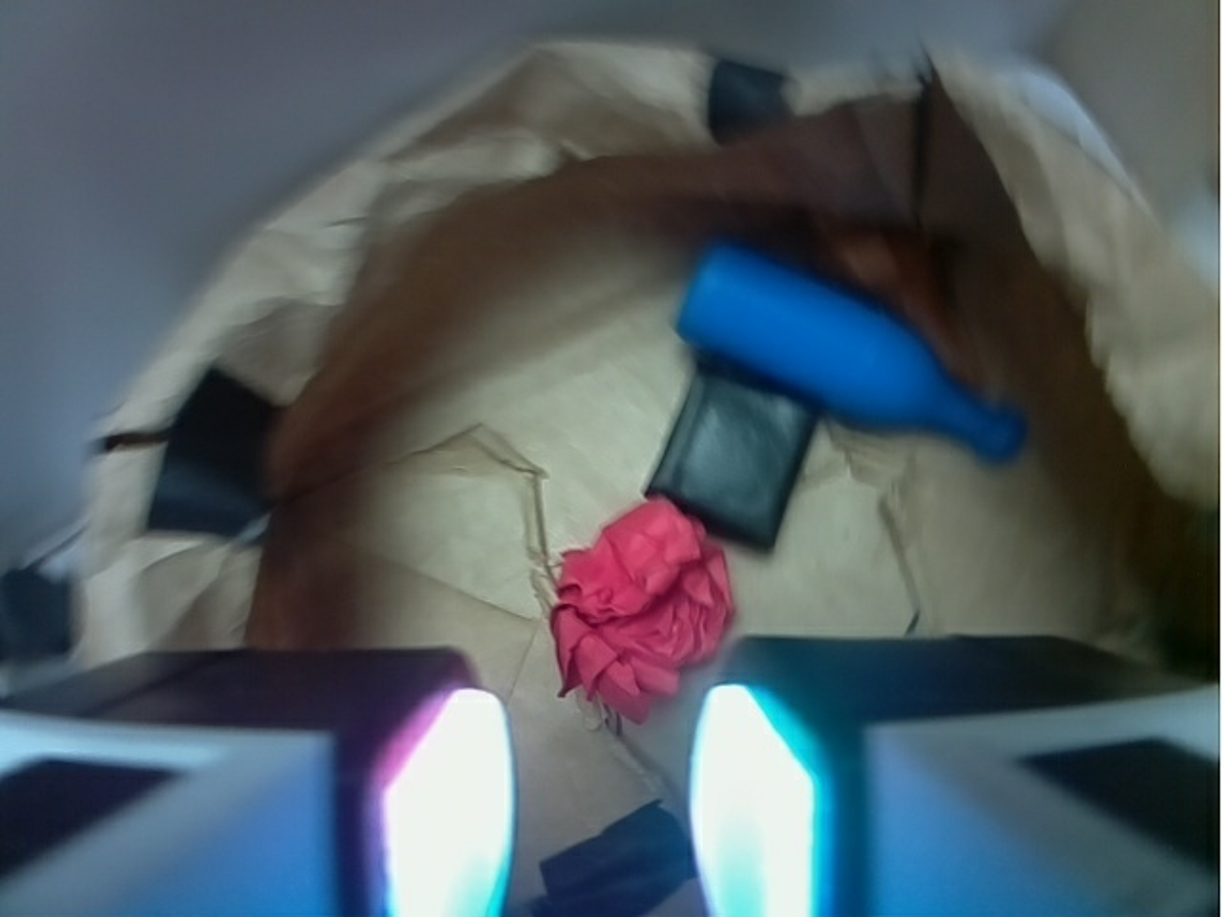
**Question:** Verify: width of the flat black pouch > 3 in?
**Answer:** No.

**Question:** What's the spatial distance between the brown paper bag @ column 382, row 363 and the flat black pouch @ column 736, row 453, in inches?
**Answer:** 4.7

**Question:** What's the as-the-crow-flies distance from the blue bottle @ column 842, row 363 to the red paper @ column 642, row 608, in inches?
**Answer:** 3.5

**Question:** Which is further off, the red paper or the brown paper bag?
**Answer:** brown paper bag

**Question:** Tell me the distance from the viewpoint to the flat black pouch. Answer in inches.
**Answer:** 7.4

